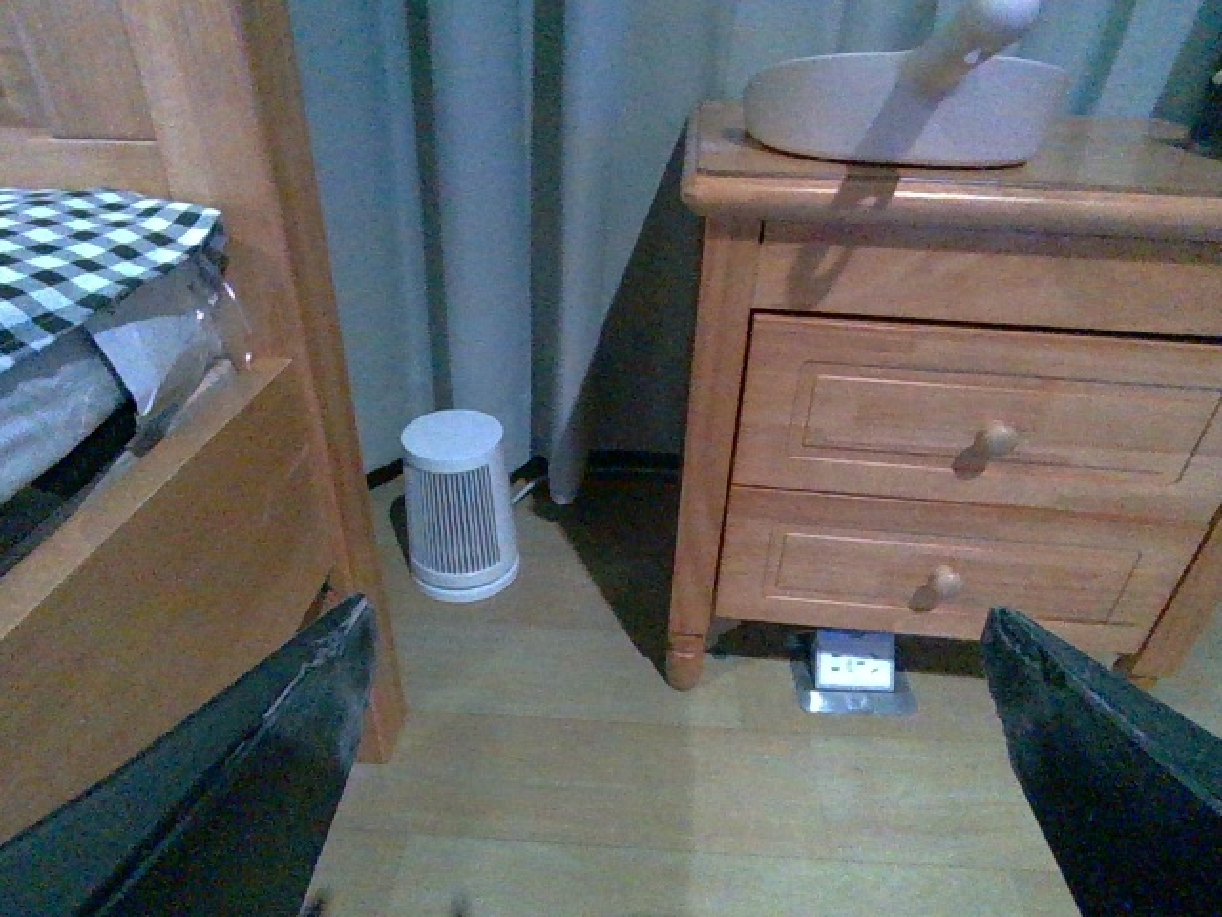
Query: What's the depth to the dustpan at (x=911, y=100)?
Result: 0.482 m
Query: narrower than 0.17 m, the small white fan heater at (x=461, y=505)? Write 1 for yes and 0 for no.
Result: 1
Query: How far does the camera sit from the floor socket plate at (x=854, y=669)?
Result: 0.735 m
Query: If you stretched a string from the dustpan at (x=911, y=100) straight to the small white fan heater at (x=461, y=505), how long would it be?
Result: 0.567 m
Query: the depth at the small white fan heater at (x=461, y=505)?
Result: 0.830 m
